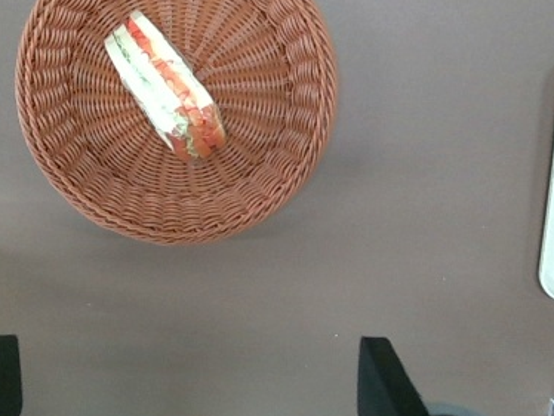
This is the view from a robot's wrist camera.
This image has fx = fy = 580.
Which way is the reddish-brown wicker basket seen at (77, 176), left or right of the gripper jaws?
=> left
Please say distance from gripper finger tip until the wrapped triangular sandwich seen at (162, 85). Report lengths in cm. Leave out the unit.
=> 33.6
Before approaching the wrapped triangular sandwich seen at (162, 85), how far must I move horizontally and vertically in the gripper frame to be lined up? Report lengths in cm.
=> left 4.7 / up 6.2
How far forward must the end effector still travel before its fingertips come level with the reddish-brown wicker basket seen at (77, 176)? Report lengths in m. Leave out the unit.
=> 0.395
